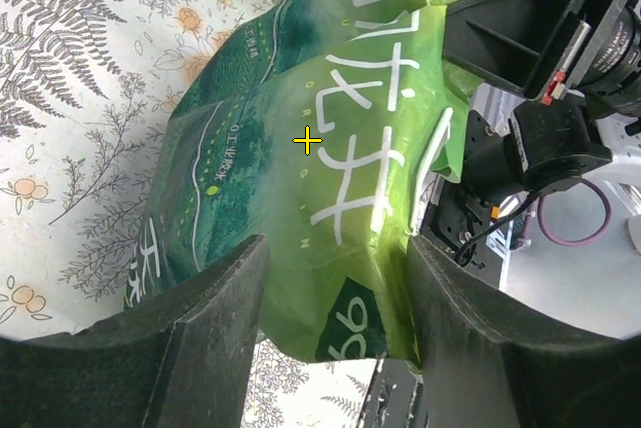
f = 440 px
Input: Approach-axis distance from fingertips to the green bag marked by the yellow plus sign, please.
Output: About 4.1cm, forward only.
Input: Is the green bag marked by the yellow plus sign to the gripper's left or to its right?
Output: Should be left.
